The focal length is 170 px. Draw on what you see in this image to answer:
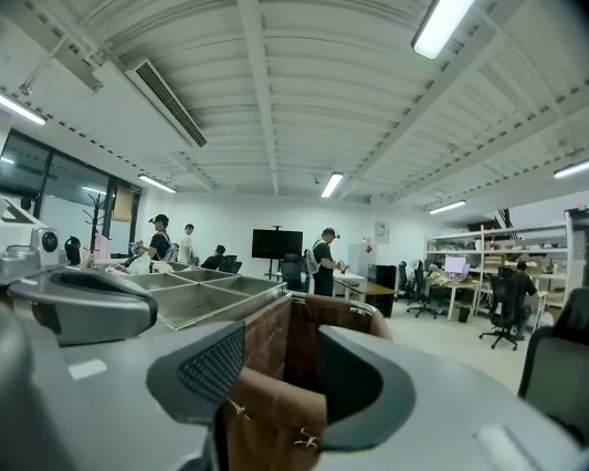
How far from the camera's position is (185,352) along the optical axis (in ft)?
0.17

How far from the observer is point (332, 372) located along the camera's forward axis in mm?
74

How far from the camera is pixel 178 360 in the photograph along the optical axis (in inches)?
1.78

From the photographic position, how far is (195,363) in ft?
0.17

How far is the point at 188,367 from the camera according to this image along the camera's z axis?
0.05 m
